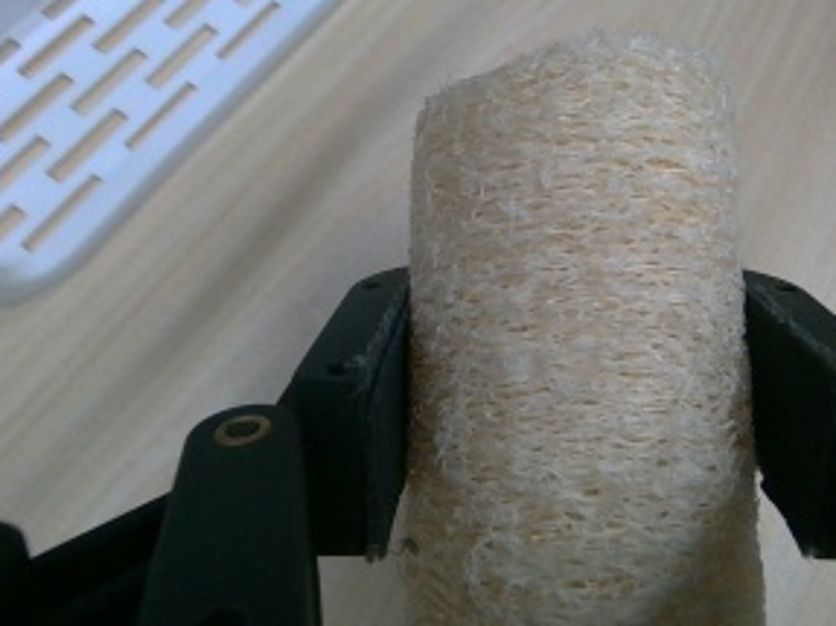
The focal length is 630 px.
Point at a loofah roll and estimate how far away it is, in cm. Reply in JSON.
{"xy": [581, 525], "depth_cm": 6.0}
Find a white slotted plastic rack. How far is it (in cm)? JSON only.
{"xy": [85, 50], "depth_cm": 15.9}
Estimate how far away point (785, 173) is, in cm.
16.2
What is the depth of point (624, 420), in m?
0.062
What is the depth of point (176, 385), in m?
0.135
